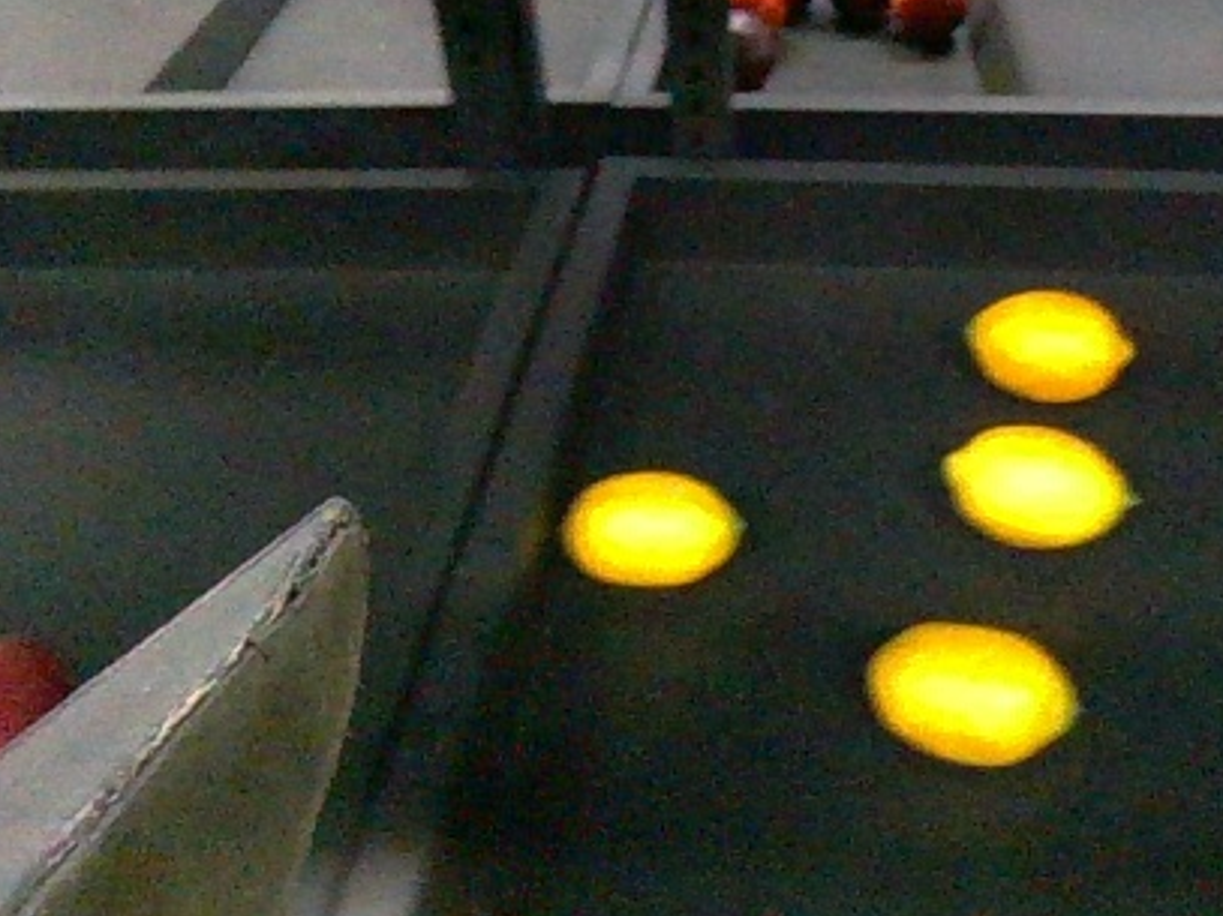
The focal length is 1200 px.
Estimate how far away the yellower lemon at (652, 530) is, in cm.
61.7
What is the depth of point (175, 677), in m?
0.075
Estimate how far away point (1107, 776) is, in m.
0.519
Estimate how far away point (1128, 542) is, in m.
0.628
